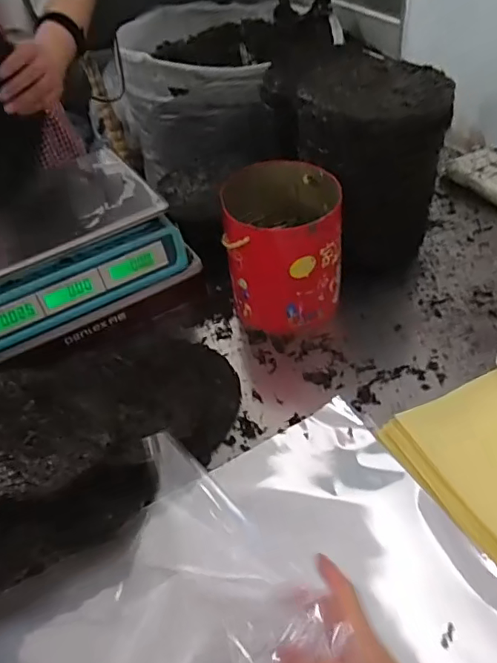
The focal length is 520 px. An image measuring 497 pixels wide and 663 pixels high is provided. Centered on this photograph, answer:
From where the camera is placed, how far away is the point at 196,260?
0.789m

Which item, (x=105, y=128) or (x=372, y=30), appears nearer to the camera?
(x=372, y=30)

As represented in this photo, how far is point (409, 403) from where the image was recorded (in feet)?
2.125

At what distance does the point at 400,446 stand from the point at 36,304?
1.584ft

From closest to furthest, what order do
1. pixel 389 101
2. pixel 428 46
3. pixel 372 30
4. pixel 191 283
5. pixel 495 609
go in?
pixel 495 609
pixel 389 101
pixel 191 283
pixel 428 46
pixel 372 30

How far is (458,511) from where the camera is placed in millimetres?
529

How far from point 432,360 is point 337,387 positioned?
0.444 feet

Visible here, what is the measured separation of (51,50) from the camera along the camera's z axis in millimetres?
693

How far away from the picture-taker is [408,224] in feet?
2.563

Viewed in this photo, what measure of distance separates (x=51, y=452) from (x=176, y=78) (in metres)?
0.846

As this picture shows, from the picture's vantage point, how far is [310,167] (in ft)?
2.330

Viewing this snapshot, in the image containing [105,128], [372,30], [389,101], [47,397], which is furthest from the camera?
[105,128]

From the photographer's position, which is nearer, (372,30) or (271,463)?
(271,463)

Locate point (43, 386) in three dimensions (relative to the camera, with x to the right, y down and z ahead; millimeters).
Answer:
(-229, 61, 577)

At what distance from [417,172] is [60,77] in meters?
0.509

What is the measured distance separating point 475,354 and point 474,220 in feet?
1.006

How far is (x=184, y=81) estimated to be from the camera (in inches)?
41.23

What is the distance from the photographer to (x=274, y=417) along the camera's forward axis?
2.131 ft

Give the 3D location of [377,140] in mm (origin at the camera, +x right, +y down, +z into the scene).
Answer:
(163, -242, 656)

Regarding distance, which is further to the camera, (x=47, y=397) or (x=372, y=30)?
(x=372, y=30)

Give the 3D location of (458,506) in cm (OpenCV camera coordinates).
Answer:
(21.6, 17.9, 53.0)

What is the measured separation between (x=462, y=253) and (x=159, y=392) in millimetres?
534

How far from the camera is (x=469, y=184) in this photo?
3.051ft
